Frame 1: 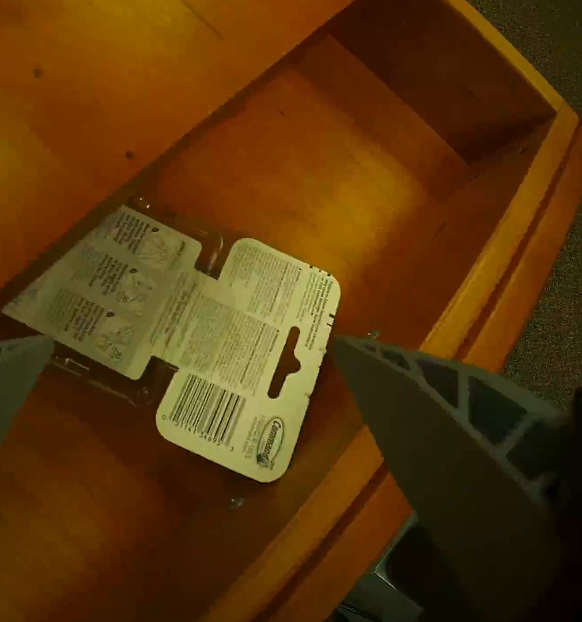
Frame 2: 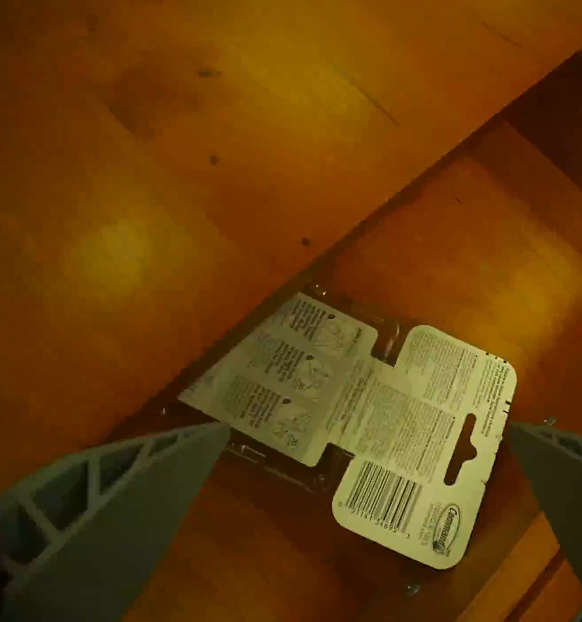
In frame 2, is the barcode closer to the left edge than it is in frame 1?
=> No.
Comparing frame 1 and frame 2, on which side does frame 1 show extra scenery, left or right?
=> Right.
